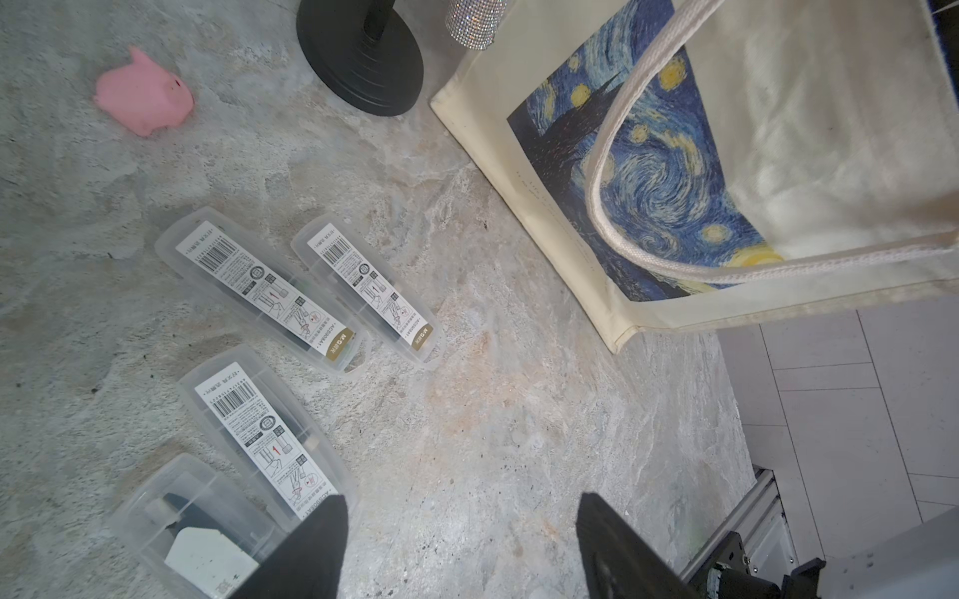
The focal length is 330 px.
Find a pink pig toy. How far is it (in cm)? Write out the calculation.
Location: (145, 96)
Opposite edges: (123, 124), (163, 69)
Size in pixels = √((163 - 123)² + (124 - 69)²) = 68 px
Real size ≈ 3.9 cm
Depth = focal length · real size / size in pixels = 330 · 3.9 / 68 = 18.9 cm
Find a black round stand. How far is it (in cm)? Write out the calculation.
Location: (357, 42)
Opposite edges: (306, 58), (421, 58)
Size in pixels = 421 - 306 = 115 px
Real size ≈ 10.5 cm
Depth = focal length · real size / size in pixels = 330 · 10.5 / 115 = 30.1 cm
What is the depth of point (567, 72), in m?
0.250
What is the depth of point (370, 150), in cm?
29.3
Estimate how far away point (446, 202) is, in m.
0.328
